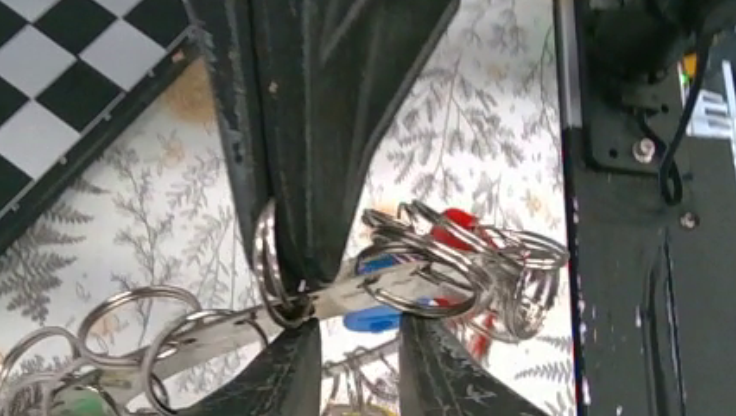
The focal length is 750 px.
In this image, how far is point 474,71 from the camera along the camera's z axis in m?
0.50

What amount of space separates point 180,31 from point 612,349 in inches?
12.65

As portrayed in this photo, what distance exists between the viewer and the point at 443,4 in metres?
0.16

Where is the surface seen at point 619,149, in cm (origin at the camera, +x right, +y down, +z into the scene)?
(16.4, -3.8, 48.6)

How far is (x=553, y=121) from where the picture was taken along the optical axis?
49.7cm

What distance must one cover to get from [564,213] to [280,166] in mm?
380

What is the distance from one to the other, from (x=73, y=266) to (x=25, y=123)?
0.276ft

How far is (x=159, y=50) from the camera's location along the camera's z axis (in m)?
0.45

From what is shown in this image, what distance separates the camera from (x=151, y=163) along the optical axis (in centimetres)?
43.7

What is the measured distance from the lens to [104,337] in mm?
393

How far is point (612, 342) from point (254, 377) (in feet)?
1.24

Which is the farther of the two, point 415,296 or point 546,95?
point 546,95

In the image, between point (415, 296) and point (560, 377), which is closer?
point (415, 296)

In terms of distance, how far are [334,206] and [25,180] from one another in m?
0.33

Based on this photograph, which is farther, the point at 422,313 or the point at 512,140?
the point at 512,140

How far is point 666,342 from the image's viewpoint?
44.5cm

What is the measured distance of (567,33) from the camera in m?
0.53

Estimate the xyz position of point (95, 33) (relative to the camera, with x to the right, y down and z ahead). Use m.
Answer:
(-0.161, -0.103, 0.441)

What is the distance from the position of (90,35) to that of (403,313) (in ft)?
1.21

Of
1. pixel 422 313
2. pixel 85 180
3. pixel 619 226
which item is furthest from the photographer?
pixel 619 226

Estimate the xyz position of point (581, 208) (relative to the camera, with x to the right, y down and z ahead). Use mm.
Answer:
(135, 0, 472)

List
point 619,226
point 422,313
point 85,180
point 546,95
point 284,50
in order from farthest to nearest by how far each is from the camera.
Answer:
point 546,95 > point 619,226 > point 85,180 > point 422,313 > point 284,50

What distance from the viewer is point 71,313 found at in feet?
1.30
